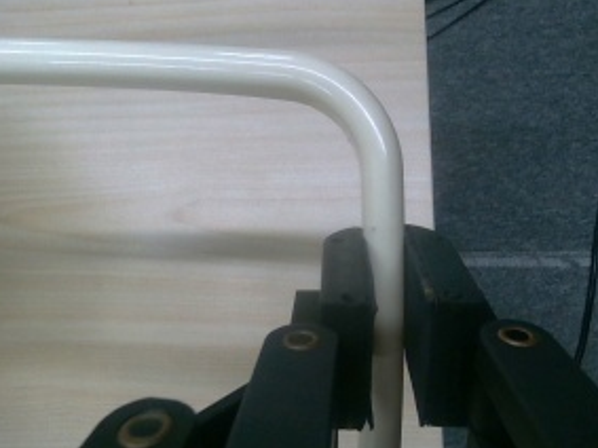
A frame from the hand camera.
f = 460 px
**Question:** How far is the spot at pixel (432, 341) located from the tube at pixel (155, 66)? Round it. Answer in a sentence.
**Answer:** The distance of the spot at pixel (432, 341) from the tube at pixel (155, 66) is about 7 cm.

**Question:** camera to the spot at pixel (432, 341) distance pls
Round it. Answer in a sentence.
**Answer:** The depth of the spot at pixel (432, 341) is 7 cm.

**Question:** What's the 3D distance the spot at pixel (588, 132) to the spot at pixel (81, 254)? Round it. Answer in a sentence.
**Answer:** The Euclidean distance from the spot at pixel (588, 132) to the spot at pixel (81, 254) measures 87 cm.

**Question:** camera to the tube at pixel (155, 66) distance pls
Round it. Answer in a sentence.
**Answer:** Seen from the camera, the tube at pixel (155, 66) lies at a depth of 10 cm.

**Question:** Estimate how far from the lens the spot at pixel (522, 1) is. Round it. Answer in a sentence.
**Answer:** The estimated depth of the spot at pixel (522, 1) from the camera is 86 cm.

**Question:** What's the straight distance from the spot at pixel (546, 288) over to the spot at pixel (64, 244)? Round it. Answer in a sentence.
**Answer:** A string stretched from the spot at pixel (546, 288) to the spot at pixel (64, 244) would measure 77 cm.

